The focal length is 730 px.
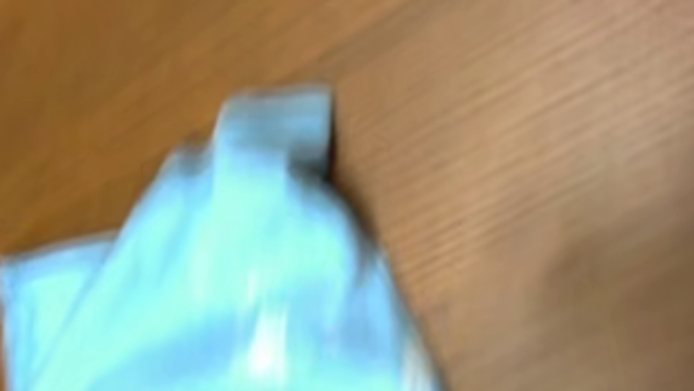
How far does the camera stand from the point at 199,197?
0.819 feet

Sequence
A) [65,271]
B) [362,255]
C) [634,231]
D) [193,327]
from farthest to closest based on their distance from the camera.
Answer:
[65,271] > [193,327] > [362,255] > [634,231]

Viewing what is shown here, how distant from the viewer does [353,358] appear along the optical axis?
0.24 metres

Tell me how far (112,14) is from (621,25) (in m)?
0.18

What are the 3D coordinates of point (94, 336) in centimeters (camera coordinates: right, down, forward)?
(-9.7, 5.4, 27.1)

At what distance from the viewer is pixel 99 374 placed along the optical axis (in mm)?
273

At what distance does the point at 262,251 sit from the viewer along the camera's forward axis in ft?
0.79

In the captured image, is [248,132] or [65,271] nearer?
[248,132]

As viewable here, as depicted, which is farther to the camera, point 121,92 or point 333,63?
point 121,92

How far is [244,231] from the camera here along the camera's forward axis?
0.24 m

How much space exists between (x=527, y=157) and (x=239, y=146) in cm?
9.3

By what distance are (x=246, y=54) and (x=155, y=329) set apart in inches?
4.10

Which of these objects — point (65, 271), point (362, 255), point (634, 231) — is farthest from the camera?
point (65, 271)

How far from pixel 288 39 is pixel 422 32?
0.05m

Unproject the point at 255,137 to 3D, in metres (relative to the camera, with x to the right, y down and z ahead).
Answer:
(-0.031, -0.019, 0.244)

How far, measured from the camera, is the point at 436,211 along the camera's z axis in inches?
8.82

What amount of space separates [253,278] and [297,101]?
6.1cm

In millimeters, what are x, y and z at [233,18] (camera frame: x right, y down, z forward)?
(-39, -59, 250)

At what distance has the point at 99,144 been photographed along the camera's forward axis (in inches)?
10.92

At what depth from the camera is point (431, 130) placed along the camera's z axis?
0.732 ft

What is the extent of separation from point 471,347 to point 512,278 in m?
0.03

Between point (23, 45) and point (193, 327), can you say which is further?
point (23, 45)

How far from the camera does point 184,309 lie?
256 millimetres
